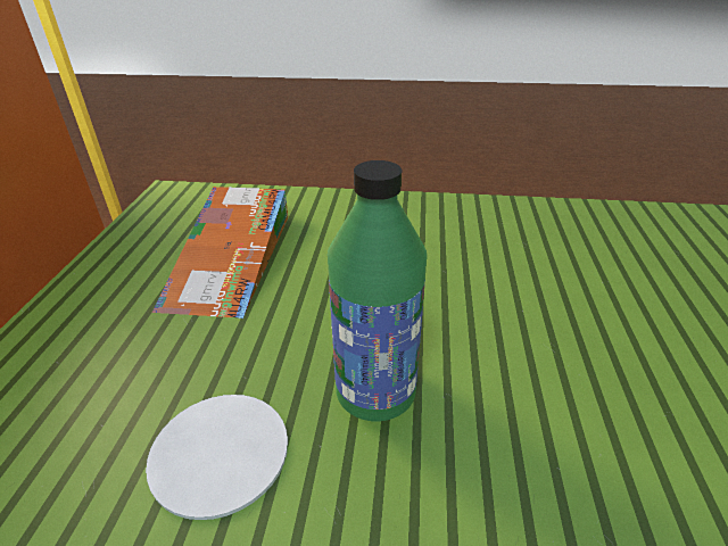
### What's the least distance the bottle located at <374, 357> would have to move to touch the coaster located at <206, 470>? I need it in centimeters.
About 5.0 centimetres.

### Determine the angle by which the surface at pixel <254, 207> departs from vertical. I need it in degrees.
About 78 degrees.

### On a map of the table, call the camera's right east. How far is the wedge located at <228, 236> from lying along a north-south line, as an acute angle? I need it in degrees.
About 6 degrees.

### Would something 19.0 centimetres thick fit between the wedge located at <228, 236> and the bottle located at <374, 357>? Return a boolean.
False

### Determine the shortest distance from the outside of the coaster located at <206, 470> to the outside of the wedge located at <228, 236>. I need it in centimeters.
About 10.3 centimetres.

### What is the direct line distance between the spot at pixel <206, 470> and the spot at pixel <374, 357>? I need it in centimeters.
About 15.0 centimetres.

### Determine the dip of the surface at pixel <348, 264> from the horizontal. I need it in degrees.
About 62 degrees.

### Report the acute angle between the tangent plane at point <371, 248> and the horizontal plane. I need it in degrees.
About 62 degrees.

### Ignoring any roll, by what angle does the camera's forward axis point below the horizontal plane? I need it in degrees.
About 36 degrees.

